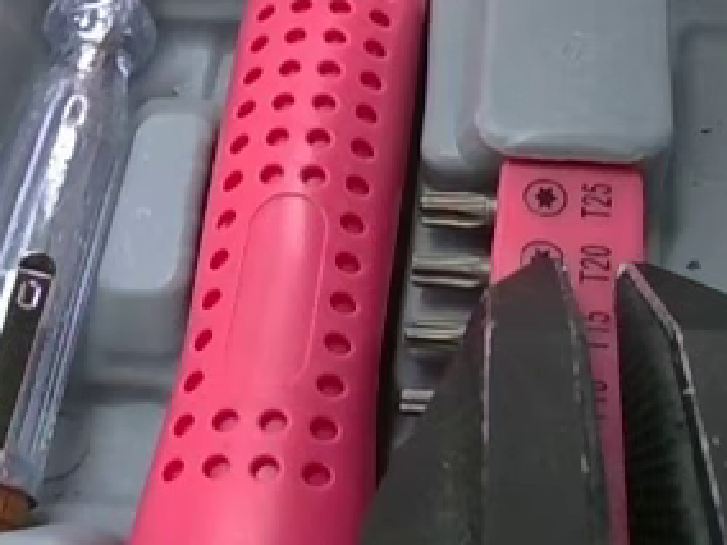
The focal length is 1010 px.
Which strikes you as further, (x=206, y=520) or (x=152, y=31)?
(x=152, y=31)

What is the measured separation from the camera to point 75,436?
0.11 meters

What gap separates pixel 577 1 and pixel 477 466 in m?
0.07

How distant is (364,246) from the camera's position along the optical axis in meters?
0.11

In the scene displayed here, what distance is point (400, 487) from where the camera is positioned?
2.94 inches

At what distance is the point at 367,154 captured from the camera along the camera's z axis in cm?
11.2

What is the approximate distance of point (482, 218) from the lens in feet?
0.35

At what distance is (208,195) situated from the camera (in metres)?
0.12

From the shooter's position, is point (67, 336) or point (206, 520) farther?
point (67, 336)

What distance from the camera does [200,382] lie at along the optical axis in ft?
0.33

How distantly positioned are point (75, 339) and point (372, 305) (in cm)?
3.2

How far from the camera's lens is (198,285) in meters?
0.11

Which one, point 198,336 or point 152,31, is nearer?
point 198,336

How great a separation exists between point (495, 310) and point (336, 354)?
0.054ft

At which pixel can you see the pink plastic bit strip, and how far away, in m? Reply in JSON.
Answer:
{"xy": [556, 218], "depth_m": 0.103}

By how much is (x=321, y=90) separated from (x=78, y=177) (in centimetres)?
2.9

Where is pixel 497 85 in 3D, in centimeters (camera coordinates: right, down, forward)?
(1.5, -2.0, 10.9)

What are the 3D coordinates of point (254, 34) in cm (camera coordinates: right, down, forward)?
(-1.2, -2.7, 11.9)
